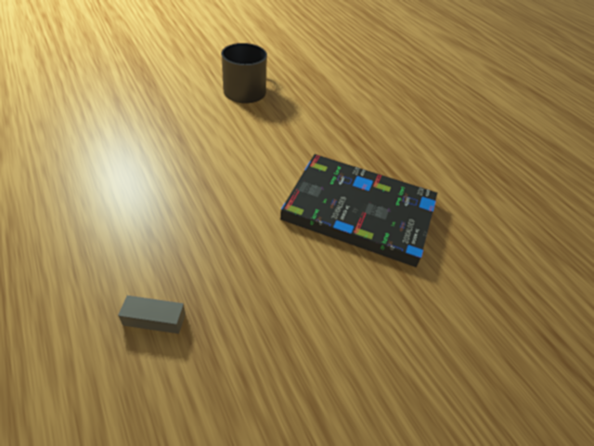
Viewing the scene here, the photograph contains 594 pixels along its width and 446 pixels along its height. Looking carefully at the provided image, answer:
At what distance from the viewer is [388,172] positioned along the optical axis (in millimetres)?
761

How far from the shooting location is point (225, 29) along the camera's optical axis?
1.075 m

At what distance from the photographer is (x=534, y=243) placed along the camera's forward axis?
675 mm

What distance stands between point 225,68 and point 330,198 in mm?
354

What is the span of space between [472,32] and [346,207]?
2.682 ft

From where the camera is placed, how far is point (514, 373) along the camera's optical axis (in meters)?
0.529

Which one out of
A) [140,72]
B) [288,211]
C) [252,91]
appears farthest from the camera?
[140,72]

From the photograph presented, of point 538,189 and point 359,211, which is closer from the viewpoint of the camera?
point 359,211

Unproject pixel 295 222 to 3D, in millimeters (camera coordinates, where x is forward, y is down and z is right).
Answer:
(657, -1, -2)

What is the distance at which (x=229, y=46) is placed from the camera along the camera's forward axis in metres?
0.854

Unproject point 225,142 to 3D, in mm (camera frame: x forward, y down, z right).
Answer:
(781, -144, -127)

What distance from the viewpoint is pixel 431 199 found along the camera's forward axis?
690 mm

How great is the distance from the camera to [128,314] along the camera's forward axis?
51.4cm

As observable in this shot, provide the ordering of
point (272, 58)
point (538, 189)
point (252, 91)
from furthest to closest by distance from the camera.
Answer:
1. point (272, 58)
2. point (252, 91)
3. point (538, 189)

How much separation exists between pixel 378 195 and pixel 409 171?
0.386 ft

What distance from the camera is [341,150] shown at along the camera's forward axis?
2.594 feet

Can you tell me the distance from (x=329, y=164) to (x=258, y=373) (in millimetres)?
365

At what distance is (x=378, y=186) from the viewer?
0.701 metres

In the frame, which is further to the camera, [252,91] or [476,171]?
[252,91]

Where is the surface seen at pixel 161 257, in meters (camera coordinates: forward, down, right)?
(0.602, 0.048, -0.187)

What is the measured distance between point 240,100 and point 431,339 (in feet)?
1.877

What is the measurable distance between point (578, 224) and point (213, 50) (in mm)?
815
